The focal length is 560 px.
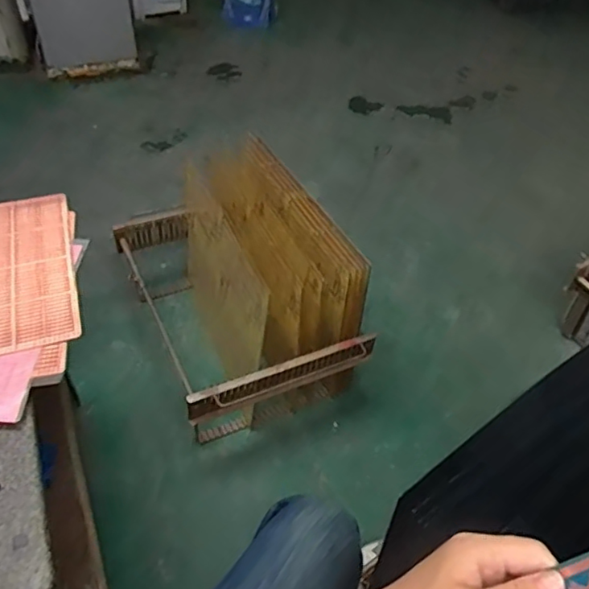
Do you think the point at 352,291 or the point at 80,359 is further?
the point at 80,359

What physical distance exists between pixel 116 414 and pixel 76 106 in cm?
122.1

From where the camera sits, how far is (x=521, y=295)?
154.5 centimetres

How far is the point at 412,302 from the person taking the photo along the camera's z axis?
4.823 feet

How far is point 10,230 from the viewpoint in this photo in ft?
2.73

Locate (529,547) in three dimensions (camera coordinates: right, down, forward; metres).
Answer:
(0.139, 0.149, 0.332)

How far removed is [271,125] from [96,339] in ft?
3.53

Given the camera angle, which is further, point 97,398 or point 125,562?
point 97,398

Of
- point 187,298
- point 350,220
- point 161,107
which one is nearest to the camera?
point 187,298

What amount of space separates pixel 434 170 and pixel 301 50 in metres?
0.84

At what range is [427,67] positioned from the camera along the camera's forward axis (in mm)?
2299

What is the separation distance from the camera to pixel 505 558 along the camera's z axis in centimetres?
33.0

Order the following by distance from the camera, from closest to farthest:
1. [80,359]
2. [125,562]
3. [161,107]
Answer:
1. [125,562]
2. [80,359]
3. [161,107]

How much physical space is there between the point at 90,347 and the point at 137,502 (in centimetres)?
42.6

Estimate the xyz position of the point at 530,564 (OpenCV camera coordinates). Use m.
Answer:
(0.137, 0.156, 0.326)

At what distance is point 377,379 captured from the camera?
1331 mm

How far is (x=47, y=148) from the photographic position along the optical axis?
5.623ft

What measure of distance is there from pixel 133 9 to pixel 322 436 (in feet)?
6.46

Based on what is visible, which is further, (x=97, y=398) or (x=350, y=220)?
(x=350, y=220)

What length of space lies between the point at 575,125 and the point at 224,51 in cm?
142.8

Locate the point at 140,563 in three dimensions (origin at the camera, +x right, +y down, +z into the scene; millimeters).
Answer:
(-280, 489, 1021)

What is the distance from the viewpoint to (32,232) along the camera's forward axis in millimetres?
834

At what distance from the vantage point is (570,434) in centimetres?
67.4
